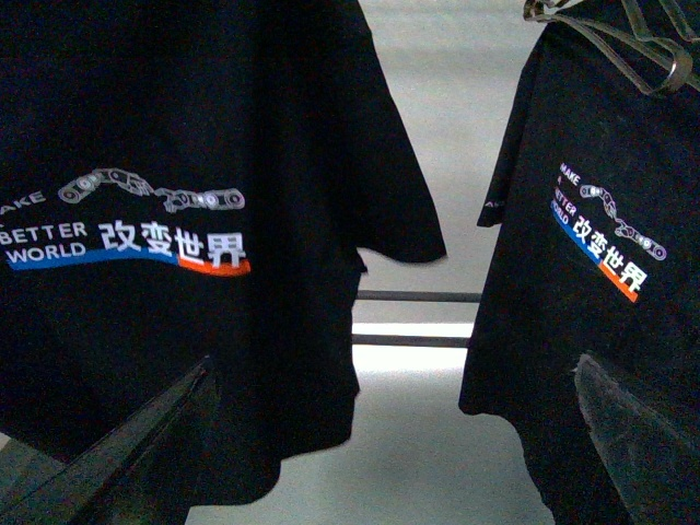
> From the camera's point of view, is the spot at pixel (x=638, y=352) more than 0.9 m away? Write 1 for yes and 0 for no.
0
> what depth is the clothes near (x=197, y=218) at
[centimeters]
About 33.1 cm.
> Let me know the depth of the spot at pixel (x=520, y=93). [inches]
About 25.2 in.
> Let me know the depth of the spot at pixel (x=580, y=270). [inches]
About 24.0 in.
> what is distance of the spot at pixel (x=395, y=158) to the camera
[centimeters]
About 30.3 cm.
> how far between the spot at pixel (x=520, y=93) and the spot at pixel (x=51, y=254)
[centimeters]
About 62.4 cm.
